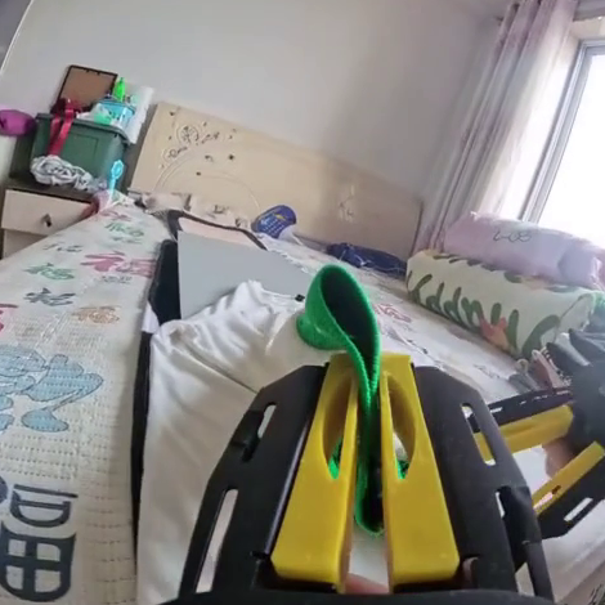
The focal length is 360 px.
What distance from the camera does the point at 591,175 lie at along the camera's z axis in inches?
91.57

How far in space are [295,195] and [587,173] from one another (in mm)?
2625

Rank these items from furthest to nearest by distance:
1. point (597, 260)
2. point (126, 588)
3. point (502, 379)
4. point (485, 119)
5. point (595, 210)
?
1. point (485, 119)
2. point (595, 210)
3. point (597, 260)
4. point (502, 379)
5. point (126, 588)

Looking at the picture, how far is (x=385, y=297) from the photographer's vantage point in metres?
1.929

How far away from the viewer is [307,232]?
3.417 meters

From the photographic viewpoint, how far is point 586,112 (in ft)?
7.934

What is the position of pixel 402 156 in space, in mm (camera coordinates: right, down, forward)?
(975, -1533, 3507)

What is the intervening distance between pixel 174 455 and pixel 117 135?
2.819m

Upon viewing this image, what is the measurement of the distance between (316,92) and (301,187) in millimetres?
922

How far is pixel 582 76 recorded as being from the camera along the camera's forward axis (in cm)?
243.8

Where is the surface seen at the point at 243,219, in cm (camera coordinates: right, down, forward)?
(-48.4, -67.2, 293.1)

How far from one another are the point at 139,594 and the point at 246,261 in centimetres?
150.3

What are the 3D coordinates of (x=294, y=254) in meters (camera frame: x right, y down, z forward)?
(-0.061, -0.326, 2.458)

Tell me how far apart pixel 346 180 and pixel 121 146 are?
6.681ft

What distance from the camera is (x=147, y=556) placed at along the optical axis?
26.3 cm

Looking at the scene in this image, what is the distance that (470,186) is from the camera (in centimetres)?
302.0

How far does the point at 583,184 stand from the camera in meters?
2.389

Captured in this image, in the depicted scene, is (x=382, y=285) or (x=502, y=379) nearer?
(x=502, y=379)

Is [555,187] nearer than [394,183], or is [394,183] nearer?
[555,187]

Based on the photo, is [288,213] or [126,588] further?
[288,213]

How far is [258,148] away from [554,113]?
108.48 inches

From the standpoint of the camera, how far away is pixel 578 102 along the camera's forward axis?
248.5 cm

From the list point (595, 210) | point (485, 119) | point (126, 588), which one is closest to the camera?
point (126, 588)
